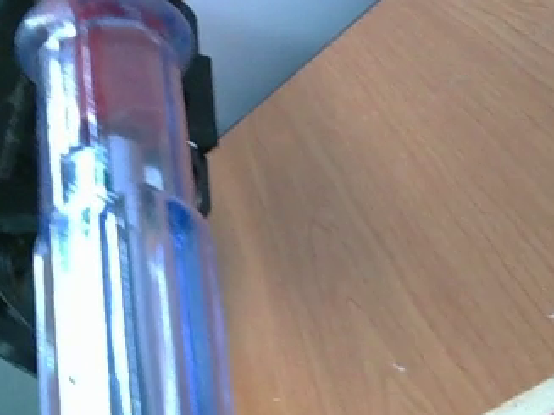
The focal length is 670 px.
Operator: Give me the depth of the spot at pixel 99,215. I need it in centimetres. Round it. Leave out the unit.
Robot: 8
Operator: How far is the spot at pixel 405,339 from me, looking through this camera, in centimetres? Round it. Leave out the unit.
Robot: 38
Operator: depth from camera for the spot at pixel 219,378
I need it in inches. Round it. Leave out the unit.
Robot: 3
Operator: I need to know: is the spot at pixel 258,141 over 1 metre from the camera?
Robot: nope
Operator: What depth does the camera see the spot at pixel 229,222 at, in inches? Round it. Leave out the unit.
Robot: 22
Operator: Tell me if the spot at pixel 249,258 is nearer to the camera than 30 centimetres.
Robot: nope
